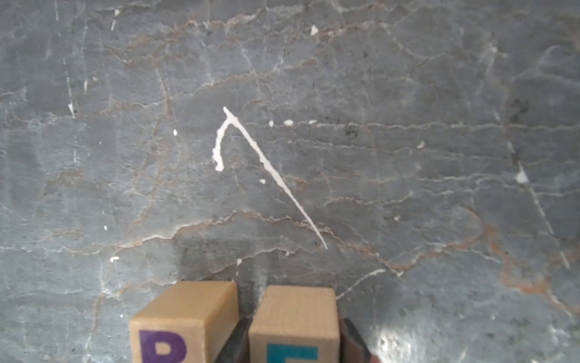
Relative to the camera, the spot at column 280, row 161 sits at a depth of 103 mm.
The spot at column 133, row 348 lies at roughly 88 mm from the camera.
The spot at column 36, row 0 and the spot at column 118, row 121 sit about 63 mm from each other.
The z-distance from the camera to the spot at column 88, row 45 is 115 mm.
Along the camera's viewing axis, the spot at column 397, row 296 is 99 mm out.
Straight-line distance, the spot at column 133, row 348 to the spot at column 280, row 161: 81 mm.
